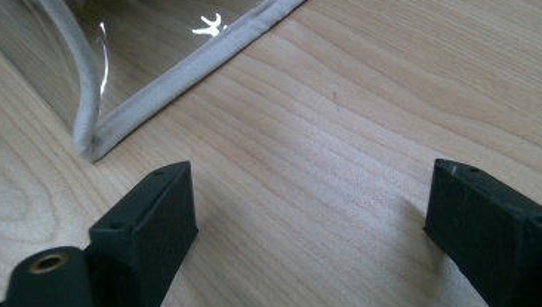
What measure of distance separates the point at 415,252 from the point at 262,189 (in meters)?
0.059

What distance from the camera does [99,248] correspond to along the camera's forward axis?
0.203 feet

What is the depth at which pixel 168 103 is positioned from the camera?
0.144m

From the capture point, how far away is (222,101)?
14.1 centimetres

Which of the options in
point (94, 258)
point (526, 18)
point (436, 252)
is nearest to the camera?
point (94, 258)

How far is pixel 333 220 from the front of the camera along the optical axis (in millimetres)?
115

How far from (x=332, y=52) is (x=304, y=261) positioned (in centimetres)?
9.6

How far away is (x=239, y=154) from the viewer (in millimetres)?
129

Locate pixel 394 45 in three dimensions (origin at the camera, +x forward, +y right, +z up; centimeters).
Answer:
(15.2, 5.9, 5.2)

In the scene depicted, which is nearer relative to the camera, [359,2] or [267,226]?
[267,226]

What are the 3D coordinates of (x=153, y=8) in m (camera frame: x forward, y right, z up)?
(0.173, -0.062, 0.077)

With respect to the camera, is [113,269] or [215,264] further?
[215,264]

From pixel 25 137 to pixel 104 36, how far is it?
0.063 metres

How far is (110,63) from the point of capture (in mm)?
158

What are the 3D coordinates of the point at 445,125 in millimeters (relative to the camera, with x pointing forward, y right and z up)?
(130, 72, 12)

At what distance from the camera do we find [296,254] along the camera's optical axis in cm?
11.0

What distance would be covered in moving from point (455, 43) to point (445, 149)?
59 millimetres

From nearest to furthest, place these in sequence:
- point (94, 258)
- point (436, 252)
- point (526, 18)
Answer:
point (94, 258), point (436, 252), point (526, 18)

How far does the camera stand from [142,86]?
0.491 feet

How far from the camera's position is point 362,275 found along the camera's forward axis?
106 millimetres

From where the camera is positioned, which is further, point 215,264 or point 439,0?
point 439,0

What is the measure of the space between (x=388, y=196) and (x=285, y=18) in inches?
4.20

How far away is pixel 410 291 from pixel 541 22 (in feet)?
0.490
